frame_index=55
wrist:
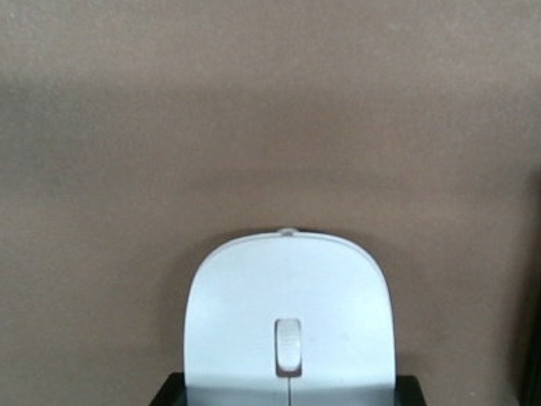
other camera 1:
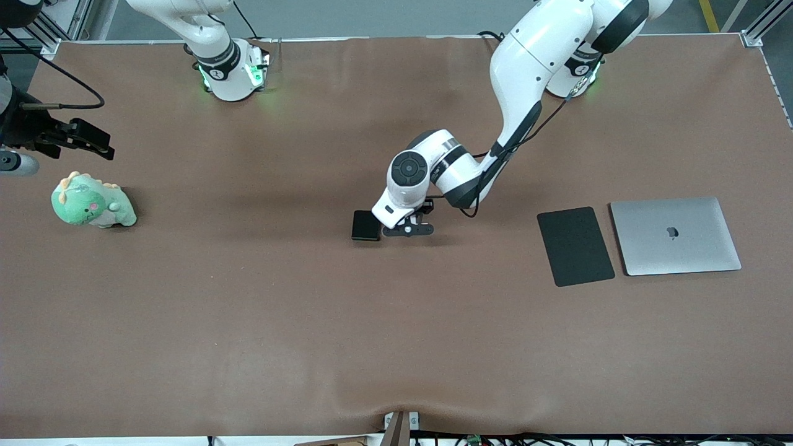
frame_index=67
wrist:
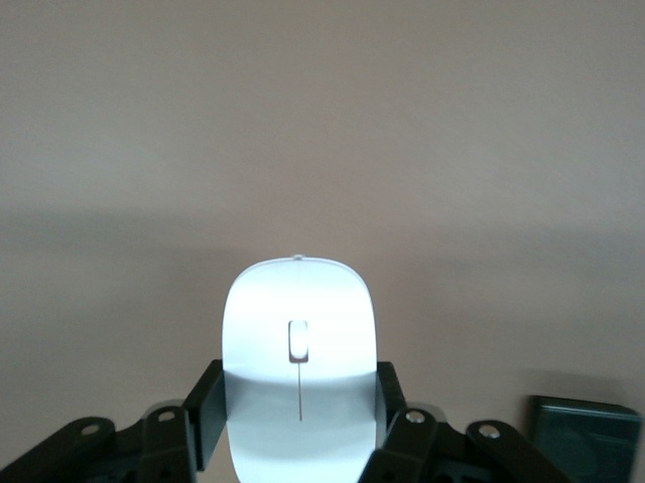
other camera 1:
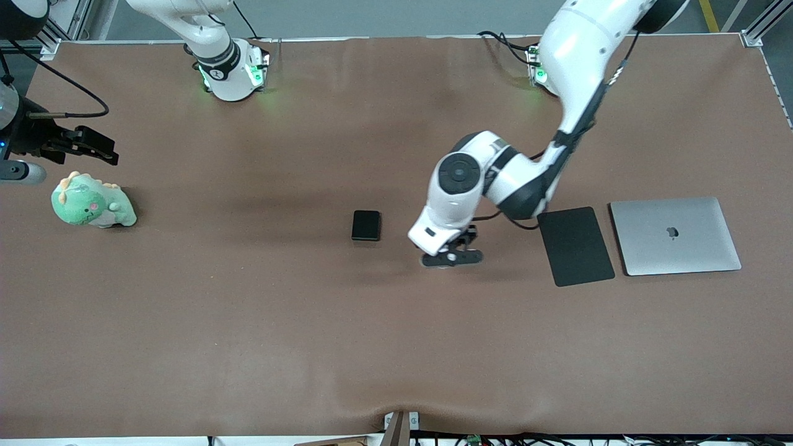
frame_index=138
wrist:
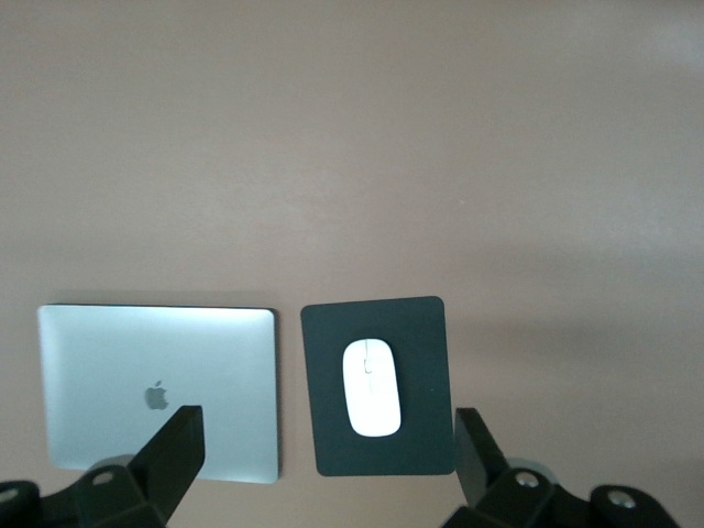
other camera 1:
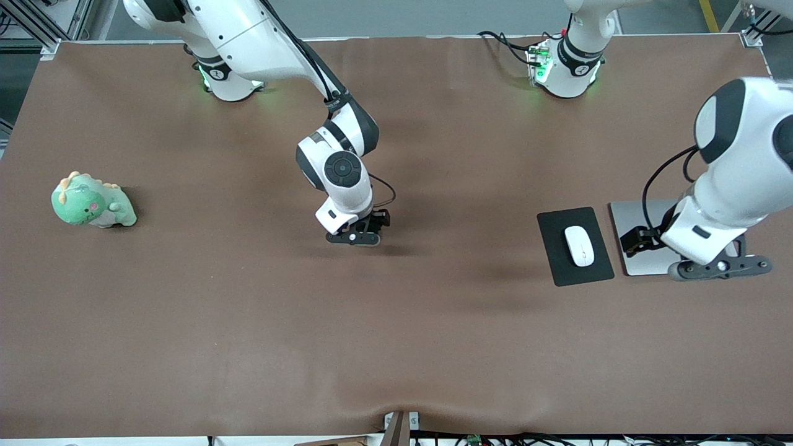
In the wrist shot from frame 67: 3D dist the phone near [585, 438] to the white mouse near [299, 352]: 25.4cm.
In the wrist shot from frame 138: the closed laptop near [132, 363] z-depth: 51.7cm.
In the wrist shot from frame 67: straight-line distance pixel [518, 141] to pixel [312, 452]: 23.6cm.
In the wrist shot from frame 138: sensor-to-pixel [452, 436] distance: 48.6cm.
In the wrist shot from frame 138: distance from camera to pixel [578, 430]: 47.0cm.
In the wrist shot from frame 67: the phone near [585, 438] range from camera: 27.4cm.
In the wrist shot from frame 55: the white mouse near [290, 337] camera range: 14.0cm.
